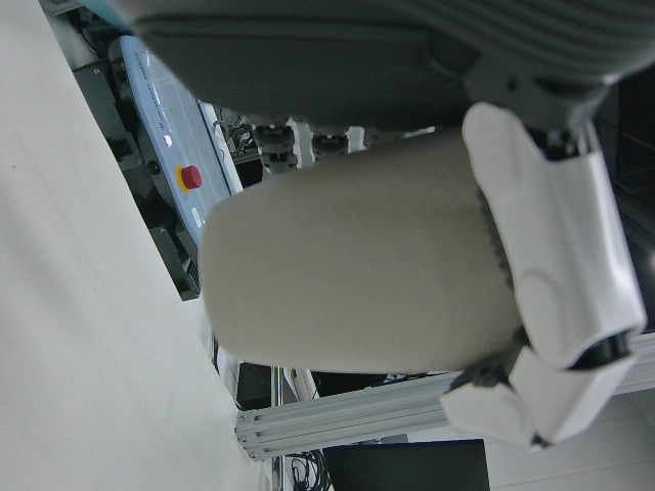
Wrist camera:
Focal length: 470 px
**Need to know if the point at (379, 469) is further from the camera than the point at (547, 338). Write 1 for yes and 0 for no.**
1

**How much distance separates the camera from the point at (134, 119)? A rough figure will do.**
I'd say 0.55 m.

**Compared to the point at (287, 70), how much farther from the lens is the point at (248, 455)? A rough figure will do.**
About 0.55 m further away.

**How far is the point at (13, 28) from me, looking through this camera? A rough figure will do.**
I'd say 0.37 m.

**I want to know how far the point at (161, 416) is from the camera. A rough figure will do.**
0.45 m from the camera.

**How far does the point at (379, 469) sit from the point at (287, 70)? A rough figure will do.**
It comes to 1.05 m.

